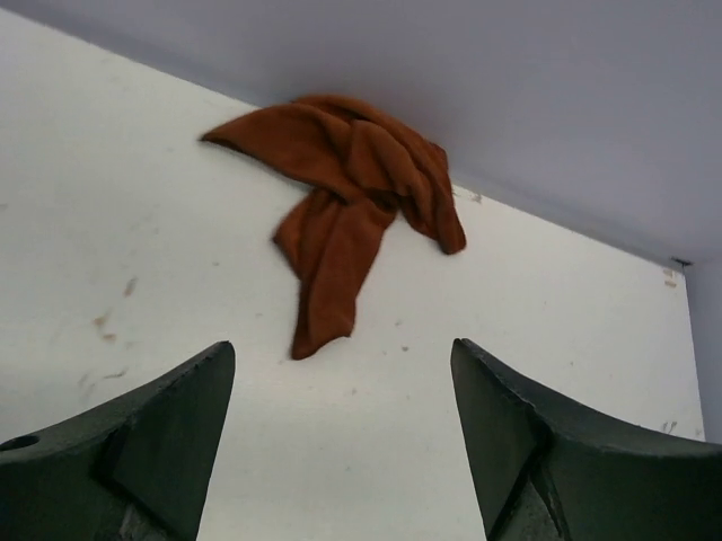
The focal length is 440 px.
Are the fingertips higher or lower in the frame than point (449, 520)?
higher

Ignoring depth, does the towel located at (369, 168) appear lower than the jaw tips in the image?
no

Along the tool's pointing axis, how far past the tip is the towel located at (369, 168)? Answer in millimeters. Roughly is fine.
~264 millimeters

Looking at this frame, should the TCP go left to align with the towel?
no

